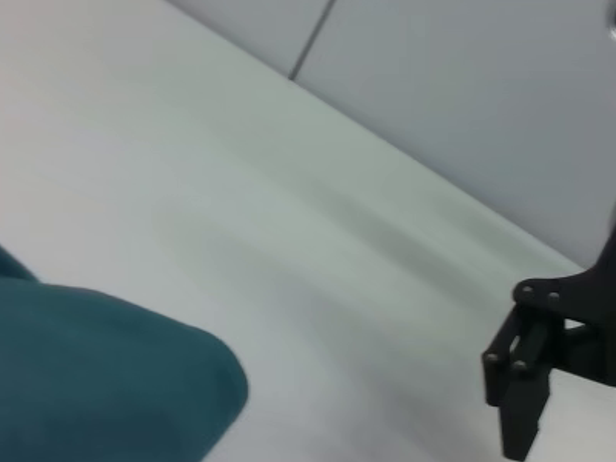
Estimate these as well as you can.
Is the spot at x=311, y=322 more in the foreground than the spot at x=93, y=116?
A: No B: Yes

B

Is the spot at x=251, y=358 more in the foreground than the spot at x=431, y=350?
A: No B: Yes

B

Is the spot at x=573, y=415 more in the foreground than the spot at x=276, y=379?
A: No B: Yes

A

